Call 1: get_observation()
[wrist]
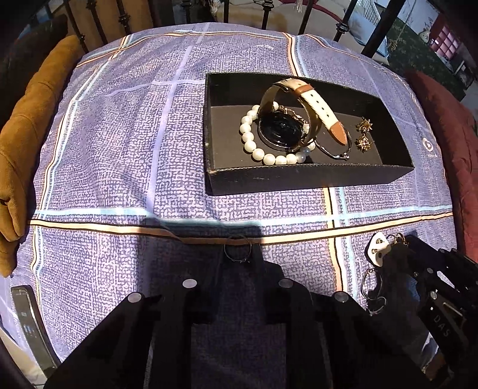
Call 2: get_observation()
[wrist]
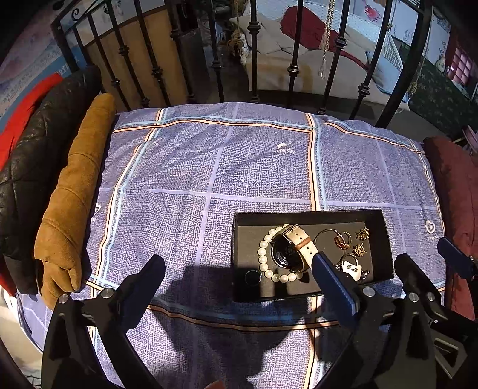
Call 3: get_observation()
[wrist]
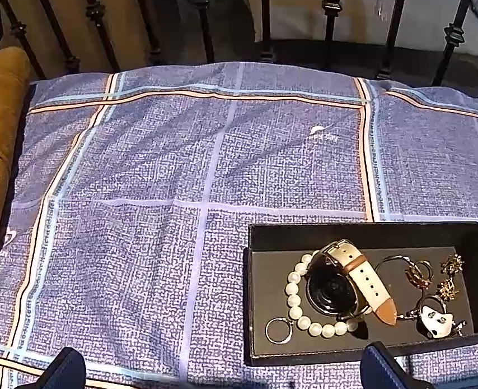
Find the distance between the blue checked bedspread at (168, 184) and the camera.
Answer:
Its depth is about 313 mm.
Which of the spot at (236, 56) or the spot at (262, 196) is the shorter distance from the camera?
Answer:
The spot at (262, 196) is in front.
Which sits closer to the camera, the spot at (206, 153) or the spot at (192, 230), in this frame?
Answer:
The spot at (192, 230) is nearer the lens.
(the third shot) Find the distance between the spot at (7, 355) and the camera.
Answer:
I'd say 216 mm.
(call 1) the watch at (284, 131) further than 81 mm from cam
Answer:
Yes
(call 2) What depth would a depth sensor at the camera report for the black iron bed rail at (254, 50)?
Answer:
I'd estimate 376 mm.
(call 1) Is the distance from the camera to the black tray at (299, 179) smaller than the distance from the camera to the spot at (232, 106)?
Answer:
Yes
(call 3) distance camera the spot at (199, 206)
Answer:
The spot at (199, 206) sits about 297 mm away.
